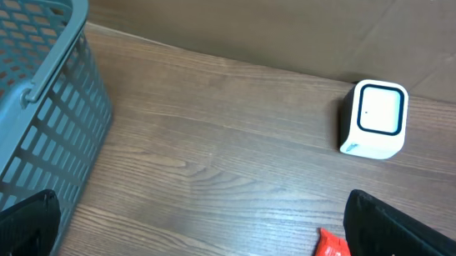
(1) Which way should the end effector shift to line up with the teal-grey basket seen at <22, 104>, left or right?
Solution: left
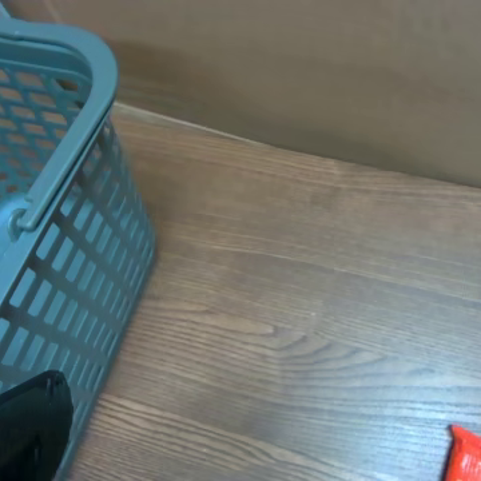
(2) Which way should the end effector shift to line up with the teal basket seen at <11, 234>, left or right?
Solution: left
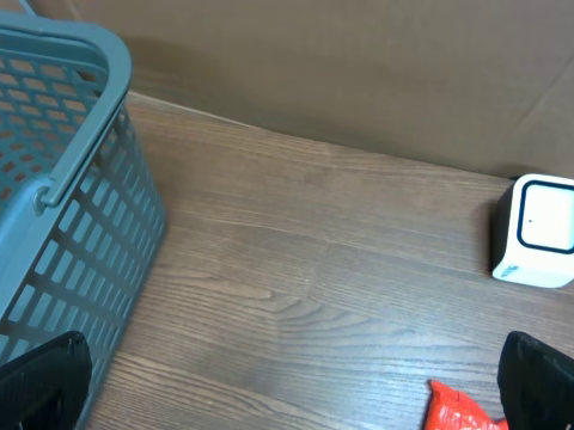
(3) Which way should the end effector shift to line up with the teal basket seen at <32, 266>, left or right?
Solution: left
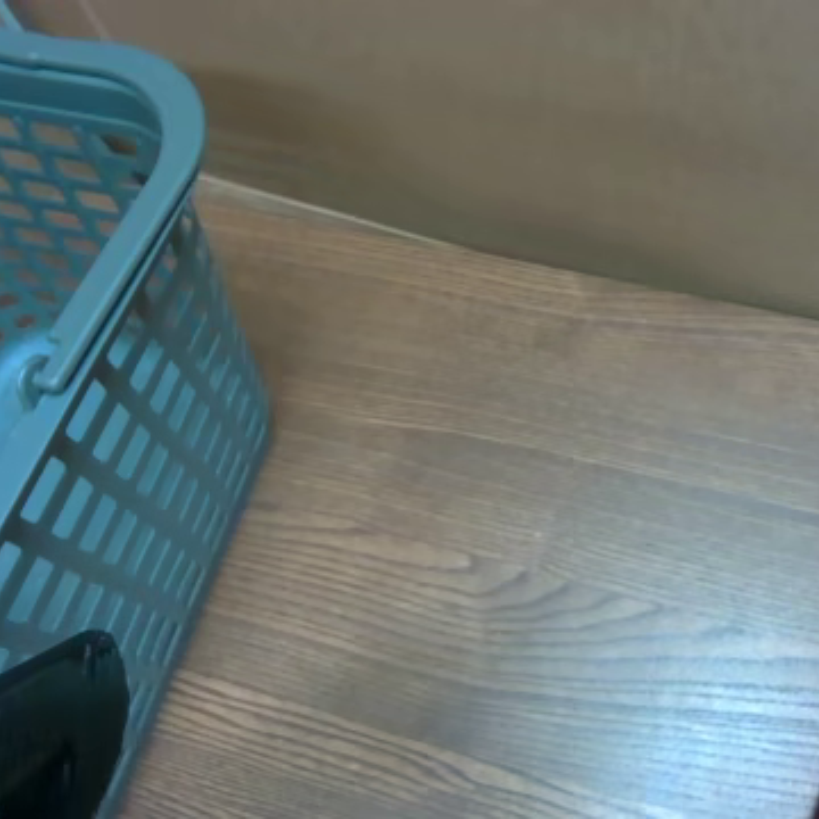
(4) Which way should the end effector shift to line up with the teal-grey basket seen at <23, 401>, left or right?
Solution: left
